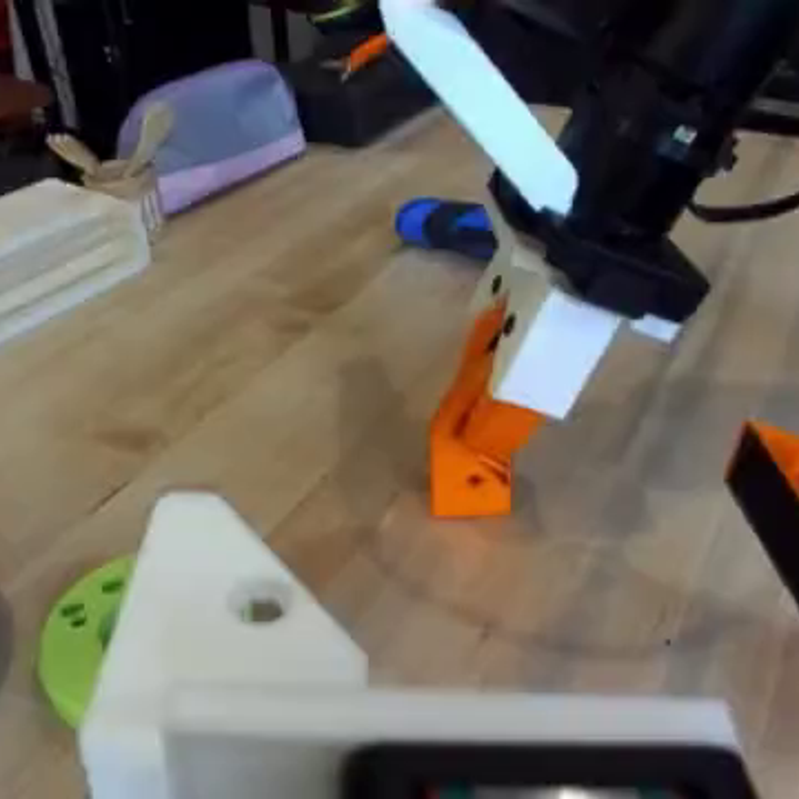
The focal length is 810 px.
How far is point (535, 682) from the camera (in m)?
0.33
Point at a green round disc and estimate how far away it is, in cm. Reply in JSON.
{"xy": [81, 624], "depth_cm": 34.6}
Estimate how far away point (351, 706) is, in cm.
8.5
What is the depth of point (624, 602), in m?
0.36
